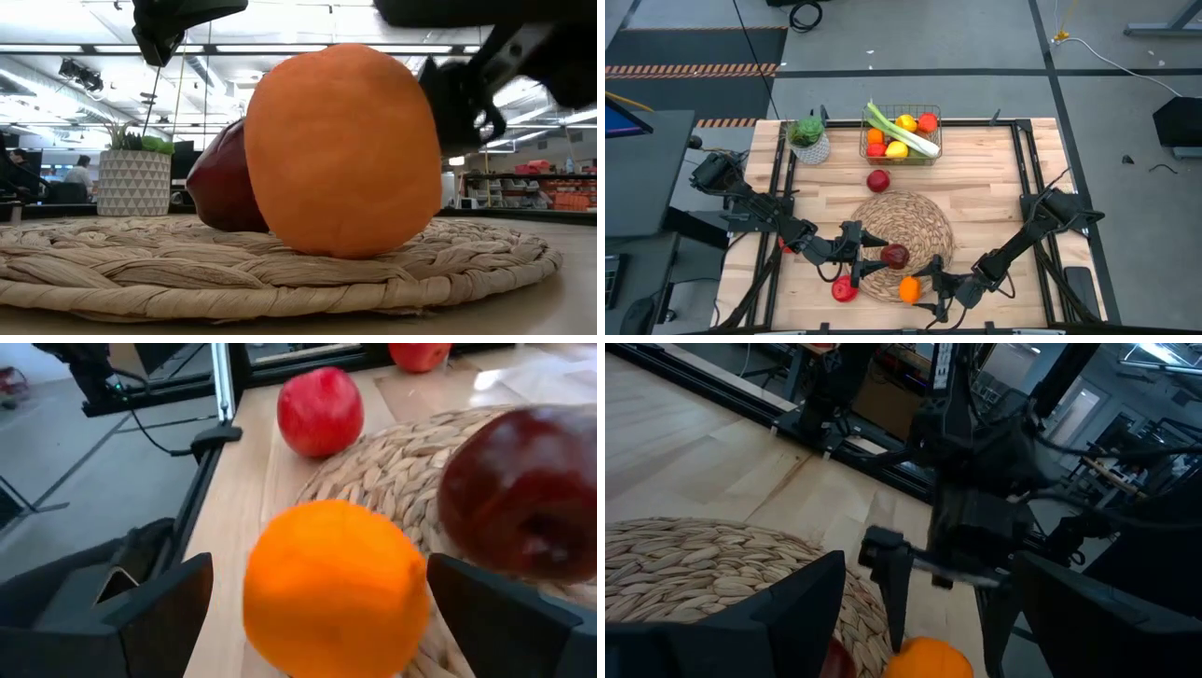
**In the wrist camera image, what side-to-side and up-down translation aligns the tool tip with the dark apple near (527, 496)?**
right 78mm, up 21mm

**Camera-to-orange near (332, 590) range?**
93mm

